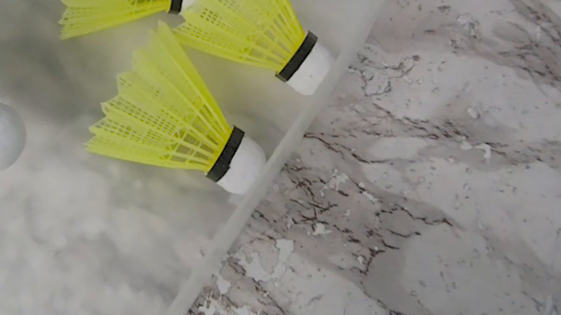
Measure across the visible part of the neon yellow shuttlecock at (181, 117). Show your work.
Real span ≈ 7.4 cm
Edges: (117, 82), (263, 162)
Apparent span = sqrt((263 - 117)^2 + (162 - 82)^2) = 166 px
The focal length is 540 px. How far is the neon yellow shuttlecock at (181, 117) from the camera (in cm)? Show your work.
Depth = focal length * real span / apparent span = 540 * 7.4 / 166 = 24.1 cm
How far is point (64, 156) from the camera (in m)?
0.269
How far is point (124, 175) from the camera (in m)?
0.266
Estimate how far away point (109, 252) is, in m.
0.253
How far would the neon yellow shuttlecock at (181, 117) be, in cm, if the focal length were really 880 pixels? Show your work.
Depth = focal length * real span / apparent span = 880 * 7.4 / 166 = 39.2 cm
